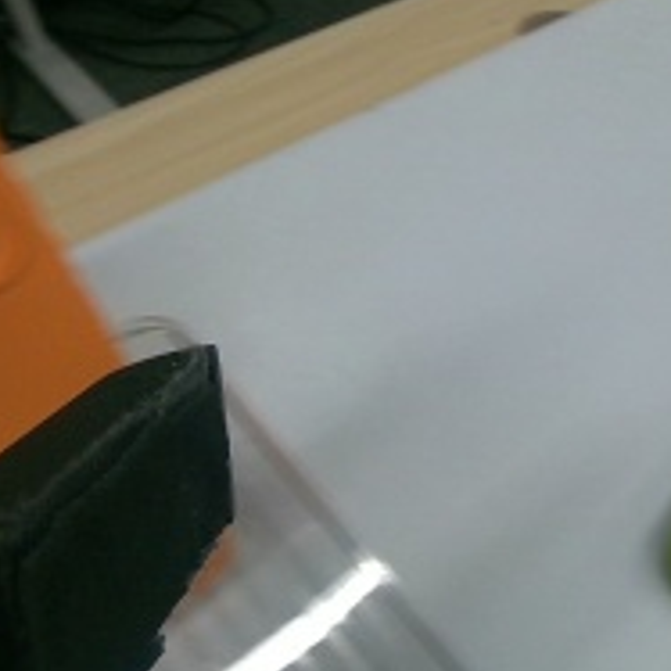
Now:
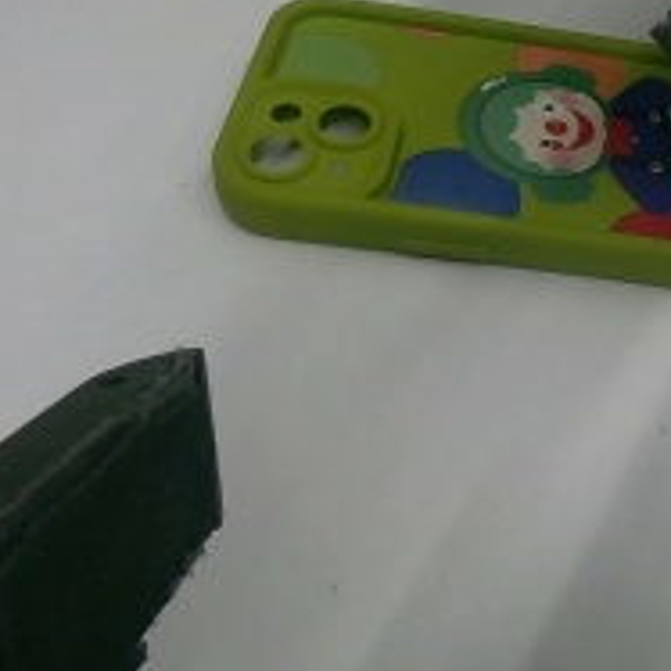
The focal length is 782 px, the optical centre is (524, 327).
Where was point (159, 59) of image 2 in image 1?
out of view
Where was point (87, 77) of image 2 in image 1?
out of view
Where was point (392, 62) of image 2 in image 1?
out of view
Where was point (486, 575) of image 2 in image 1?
out of view
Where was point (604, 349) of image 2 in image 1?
out of view
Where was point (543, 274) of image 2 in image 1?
out of view
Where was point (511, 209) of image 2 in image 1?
out of view
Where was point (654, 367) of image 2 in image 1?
out of view
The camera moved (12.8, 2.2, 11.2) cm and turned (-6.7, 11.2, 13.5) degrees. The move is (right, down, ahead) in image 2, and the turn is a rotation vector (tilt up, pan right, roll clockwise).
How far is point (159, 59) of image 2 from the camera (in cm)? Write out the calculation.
In image 1: out of view, so can't triangulate
Depth ≈ 20.9 cm
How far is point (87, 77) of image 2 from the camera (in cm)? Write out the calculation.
In image 1: out of view, so can't triangulate
Depth ≈ 20.3 cm
